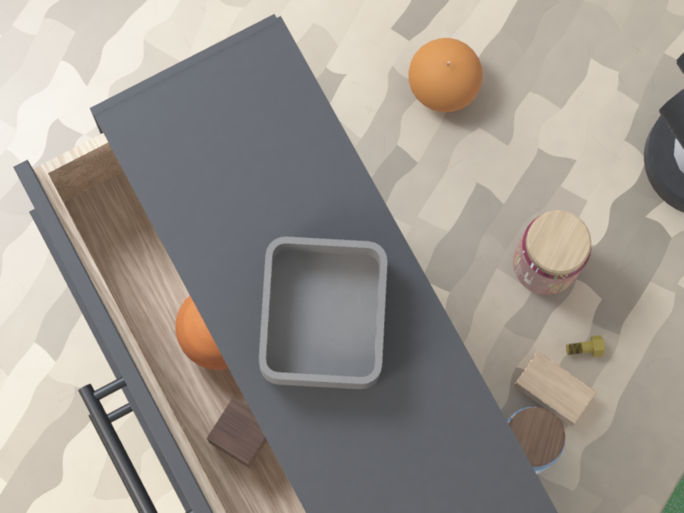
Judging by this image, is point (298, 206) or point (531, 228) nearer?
point (298, 206)

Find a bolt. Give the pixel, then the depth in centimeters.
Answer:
(588, 347), 189.8 centimeters

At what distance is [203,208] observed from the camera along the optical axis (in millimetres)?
1383

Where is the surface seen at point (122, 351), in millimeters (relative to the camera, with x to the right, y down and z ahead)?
(-158, 68, 1371)

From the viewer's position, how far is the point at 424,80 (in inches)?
74.89

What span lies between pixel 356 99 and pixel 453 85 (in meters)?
0.115

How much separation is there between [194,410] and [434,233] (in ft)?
1.690

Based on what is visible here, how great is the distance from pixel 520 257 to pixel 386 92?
23.5 centimetres

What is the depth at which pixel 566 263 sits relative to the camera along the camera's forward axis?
5.958 ft

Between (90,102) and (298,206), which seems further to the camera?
(90,102)

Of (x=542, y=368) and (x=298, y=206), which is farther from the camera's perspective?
(x=542, y=368)

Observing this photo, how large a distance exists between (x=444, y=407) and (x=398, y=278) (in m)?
0.098

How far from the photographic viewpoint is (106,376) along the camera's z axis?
1900 millimetres

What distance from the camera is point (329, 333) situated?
136.4 centimetres

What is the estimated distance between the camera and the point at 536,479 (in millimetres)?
1349

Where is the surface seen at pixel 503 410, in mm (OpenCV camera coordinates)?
(160, 153, 1900)

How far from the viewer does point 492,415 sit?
135.8 centimetres

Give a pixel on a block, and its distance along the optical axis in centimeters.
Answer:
(554, 388), 188.1 centimeters

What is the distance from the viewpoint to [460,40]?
1.923 meters
